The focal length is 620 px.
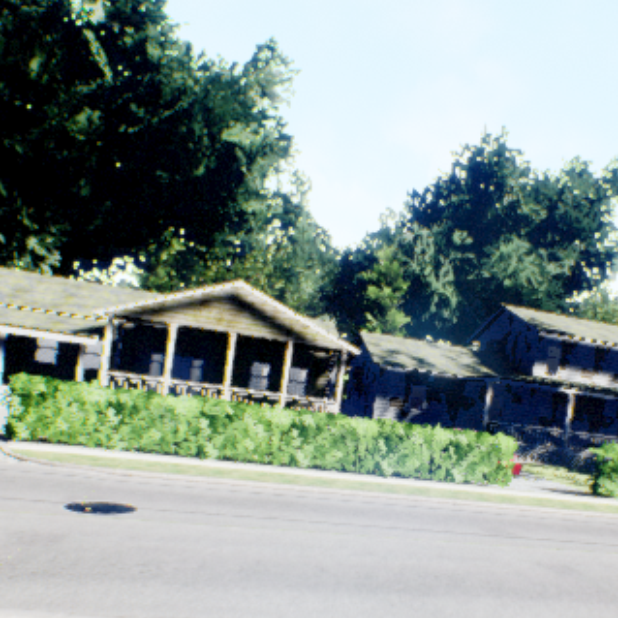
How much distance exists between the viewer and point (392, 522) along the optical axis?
1214 cm

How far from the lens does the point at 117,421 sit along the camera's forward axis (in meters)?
18.0

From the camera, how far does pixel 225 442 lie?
18205 mm

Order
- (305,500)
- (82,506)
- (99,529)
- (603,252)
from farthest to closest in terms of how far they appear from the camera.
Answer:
(603,252)
(305,500)
(82,506)
(99,529)

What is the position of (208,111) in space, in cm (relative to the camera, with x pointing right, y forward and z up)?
(-804, 5992, 1652)

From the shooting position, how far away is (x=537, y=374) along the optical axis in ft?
124

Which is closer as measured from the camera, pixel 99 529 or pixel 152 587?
pixel 152 587

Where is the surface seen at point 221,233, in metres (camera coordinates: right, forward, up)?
(-8.20, 67.53, 7.04)

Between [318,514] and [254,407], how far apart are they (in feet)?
21.8

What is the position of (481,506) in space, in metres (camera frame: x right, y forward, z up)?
(4.56, 15.32, -5.24)

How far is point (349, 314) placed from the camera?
218 feet

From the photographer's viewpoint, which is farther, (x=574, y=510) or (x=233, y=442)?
(x=233, y=442)

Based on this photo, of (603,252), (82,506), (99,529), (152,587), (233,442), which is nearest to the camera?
(152,587)

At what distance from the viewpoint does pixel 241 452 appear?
59.3 feet

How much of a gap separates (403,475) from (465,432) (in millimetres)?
2756

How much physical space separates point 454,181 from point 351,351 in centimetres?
4208

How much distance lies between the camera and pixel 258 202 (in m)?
64.0

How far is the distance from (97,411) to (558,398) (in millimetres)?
29255

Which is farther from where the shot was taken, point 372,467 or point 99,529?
point 372,467

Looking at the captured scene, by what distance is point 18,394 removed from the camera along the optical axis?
17926mm

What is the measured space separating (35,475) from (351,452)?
862cm

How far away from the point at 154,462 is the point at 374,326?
38.0 m

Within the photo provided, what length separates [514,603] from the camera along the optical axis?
7406mm
